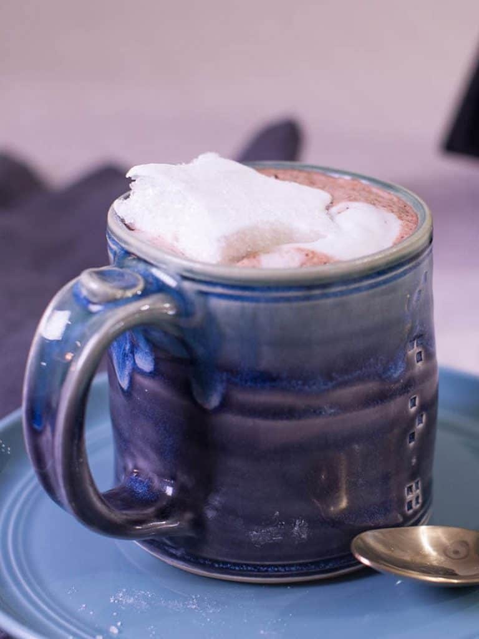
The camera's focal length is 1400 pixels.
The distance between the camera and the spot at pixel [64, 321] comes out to 0.371 m.
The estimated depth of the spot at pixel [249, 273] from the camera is 0.372 m.
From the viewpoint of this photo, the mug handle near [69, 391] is 0.367 m away.
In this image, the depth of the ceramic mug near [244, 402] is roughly 0.386 m.
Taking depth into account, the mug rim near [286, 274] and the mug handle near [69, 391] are 0.065 m apart.
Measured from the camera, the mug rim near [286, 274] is 0.372 m away.
